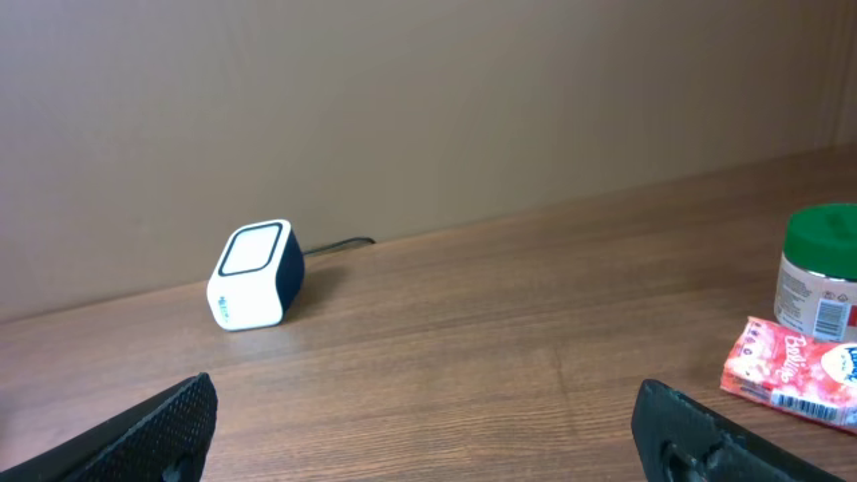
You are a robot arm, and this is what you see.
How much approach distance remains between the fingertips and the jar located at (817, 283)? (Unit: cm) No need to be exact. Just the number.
17
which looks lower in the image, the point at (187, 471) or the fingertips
the point at (187, 471)
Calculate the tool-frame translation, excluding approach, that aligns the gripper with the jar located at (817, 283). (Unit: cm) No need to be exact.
25 right, then 7 down
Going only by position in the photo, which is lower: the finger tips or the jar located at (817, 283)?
the finger tips
